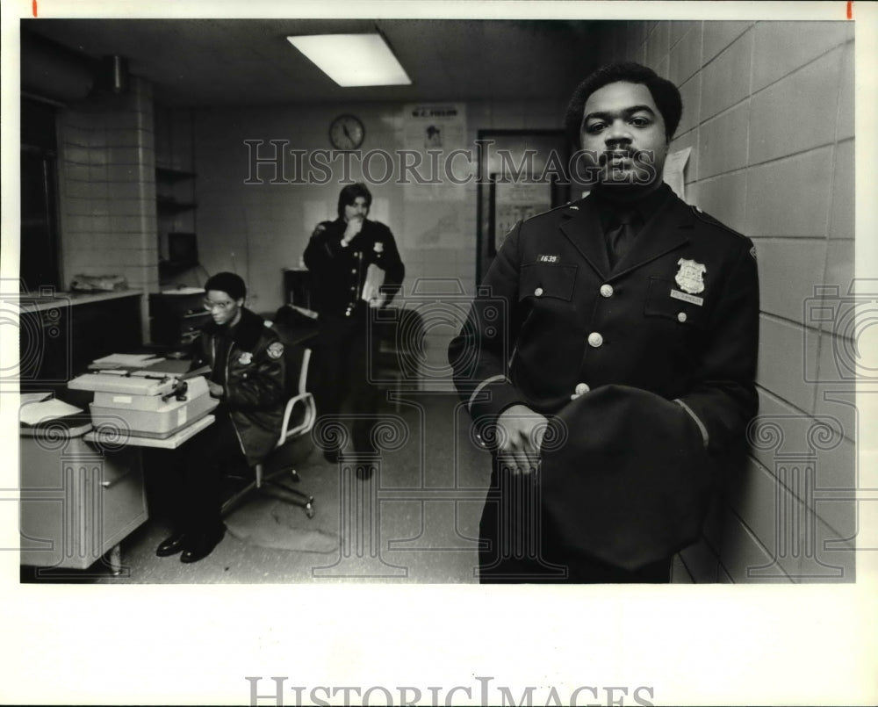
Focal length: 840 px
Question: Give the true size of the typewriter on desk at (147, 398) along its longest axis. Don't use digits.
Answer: fifty-eight centimetres

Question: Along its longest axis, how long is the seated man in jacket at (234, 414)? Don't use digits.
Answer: one hundred ten centimetres

